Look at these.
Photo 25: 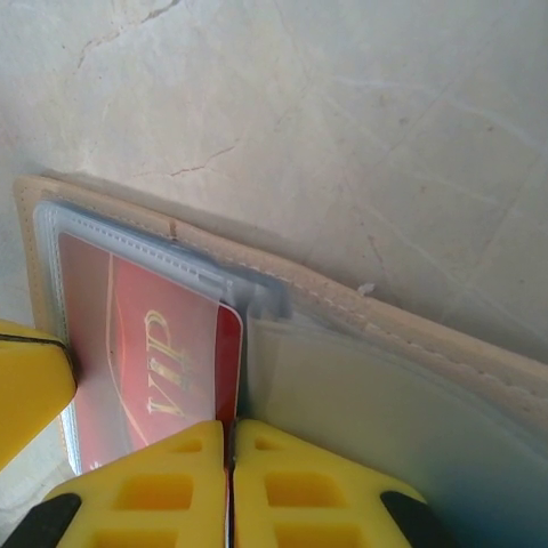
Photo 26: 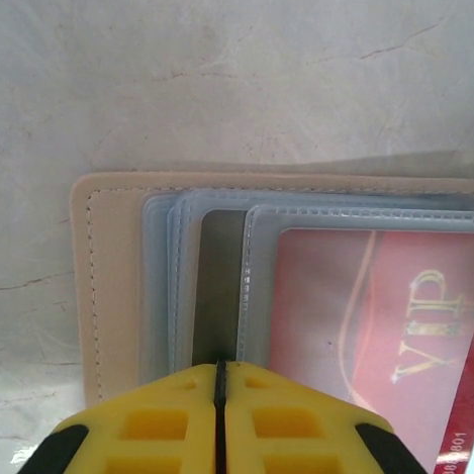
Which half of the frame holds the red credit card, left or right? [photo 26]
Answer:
Right.
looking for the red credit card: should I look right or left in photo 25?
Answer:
Left.
